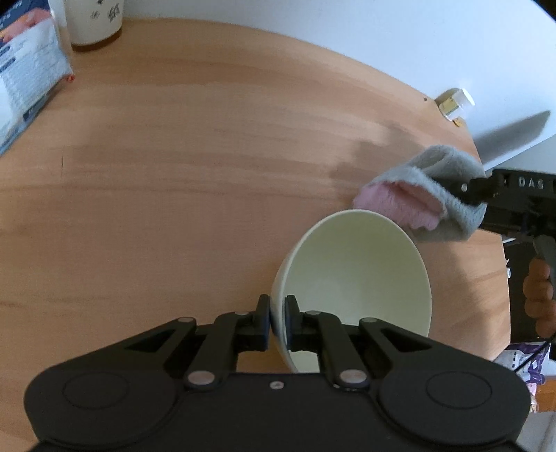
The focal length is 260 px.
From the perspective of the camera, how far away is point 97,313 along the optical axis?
0.435 feet

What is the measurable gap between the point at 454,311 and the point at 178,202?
1.021 ft

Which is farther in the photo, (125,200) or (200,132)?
(200,132)

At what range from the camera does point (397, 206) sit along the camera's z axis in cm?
18.2

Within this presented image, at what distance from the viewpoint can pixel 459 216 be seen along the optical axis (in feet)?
0.522

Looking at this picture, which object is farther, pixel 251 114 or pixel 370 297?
pixel 251 114

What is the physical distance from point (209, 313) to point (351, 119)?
0.791 ft

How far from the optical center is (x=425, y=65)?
0.301m

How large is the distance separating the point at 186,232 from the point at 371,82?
0.317 m

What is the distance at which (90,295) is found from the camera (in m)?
0.134

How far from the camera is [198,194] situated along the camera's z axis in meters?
0.178

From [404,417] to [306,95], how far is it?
0.908ft

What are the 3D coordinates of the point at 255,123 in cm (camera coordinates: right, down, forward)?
(-1.9, -9.7, 21.2)

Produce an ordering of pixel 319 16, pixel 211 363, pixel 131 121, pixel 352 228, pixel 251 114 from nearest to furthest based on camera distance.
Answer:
pixel 211 363 < pixel 352 228 < pixel 131 121 < pixel 251 114 < pixel 319 16

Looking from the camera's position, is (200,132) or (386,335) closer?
(386,335)

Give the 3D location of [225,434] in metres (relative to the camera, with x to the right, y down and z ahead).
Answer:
(-0.010, 0.040, 0.041)

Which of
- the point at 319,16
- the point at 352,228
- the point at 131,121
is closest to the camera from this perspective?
the point at 352,228

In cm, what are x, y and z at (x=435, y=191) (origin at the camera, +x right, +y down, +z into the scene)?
(11.0, -3.1, 15.7)

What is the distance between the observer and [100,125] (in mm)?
161

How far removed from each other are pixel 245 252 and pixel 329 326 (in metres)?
0.102

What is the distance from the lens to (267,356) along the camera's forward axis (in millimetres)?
161

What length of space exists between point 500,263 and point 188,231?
19.00 inches

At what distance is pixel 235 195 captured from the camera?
0.618 feet
